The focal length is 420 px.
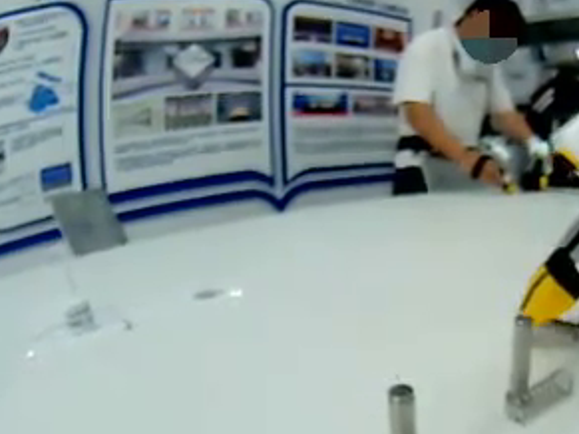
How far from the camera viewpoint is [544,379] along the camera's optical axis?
229mm

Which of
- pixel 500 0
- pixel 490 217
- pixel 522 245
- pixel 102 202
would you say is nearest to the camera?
pixel 522 245

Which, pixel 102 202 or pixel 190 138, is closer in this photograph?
pixel 102 202

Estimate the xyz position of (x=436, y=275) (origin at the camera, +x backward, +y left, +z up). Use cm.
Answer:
(-49.6, -18.2, -7.2)

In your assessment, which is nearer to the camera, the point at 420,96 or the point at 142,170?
the point at 420,96

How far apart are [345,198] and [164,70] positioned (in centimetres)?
133.4

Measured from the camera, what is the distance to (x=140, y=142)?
2.063 metres

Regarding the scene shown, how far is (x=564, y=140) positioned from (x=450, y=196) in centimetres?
110.2

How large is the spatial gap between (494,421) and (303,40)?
2435mm

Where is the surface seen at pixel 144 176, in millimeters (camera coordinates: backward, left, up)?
(-2091, 762, 226)

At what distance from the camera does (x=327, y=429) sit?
0.229m

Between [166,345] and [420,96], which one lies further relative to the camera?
[420,96]

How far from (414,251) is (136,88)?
1.863m

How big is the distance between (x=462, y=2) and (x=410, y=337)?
10.579 feet

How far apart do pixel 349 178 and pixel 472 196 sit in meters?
1.338

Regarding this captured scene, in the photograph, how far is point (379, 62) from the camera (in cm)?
257.1

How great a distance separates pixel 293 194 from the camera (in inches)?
96.56

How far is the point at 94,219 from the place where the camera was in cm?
151.5

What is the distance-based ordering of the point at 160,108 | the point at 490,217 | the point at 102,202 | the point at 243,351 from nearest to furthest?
the point at 243,351, the point at 490,217, the point at 102,202, the point at 160,108

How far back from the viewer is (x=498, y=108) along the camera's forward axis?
1435 mm

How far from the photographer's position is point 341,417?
9.41 inches

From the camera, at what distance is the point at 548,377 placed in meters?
0.224

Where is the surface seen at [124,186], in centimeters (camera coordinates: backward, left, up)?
(-205.2, 86.0, 18.1)
